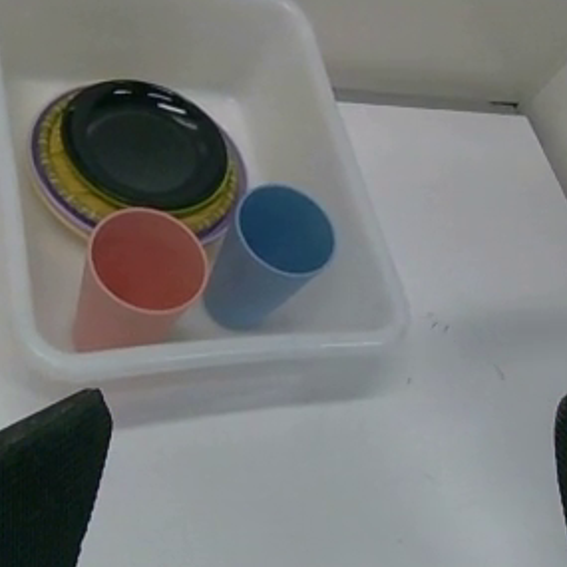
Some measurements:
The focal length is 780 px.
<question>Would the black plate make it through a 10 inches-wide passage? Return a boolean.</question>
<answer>true</answer>
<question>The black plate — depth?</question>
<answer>28 inches</answer>
